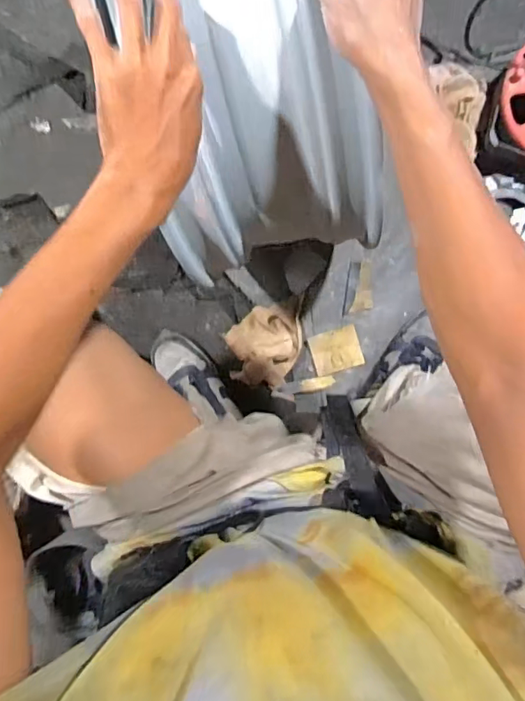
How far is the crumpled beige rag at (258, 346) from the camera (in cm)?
84.2
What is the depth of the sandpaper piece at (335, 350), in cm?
84.7
